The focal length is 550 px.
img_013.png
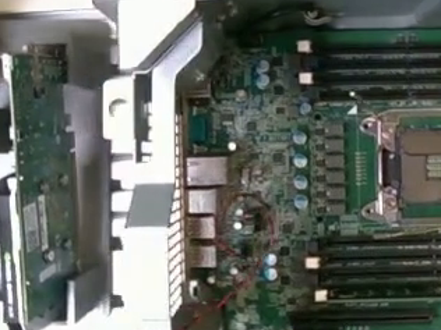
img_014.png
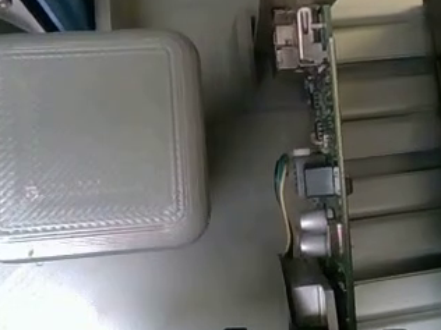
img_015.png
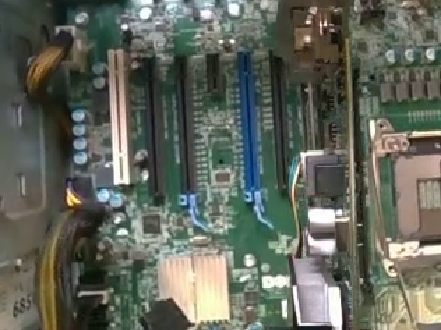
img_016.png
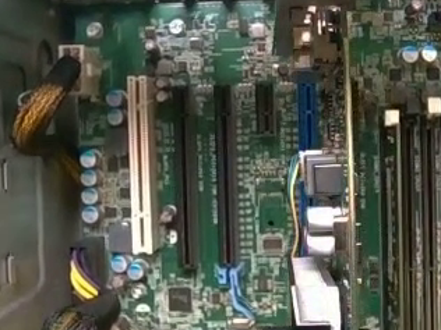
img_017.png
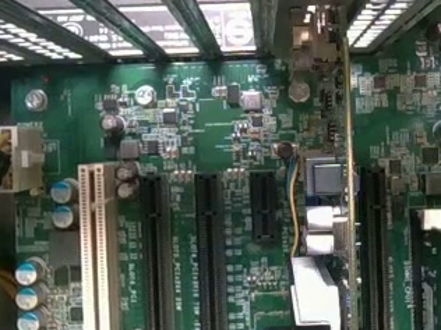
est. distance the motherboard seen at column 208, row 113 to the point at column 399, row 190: 0.079 m.
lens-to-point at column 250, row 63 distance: 0.209 m.
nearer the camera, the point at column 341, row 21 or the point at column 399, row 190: The point at column 341, row 21.
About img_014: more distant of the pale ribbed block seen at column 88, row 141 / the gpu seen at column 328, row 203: The gpu.
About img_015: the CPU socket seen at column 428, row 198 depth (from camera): 0.349 m.
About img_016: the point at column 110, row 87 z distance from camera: 0.282 m.
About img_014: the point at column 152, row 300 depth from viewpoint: 0.202 m.
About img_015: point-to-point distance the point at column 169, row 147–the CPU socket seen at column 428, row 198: 0.173 m.
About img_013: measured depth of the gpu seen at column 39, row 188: 0.322 m.
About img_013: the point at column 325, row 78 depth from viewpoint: 0.350 m.
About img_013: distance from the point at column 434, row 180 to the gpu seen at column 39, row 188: 0.241 m.
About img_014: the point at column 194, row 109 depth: 0.069 m.
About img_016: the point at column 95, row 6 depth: 0.280 m.
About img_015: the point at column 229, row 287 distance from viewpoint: 0.360 m.
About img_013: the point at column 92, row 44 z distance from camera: 0.384 m.
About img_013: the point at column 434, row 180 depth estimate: 0.345 m.
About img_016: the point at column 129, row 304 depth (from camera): 0.288 m.
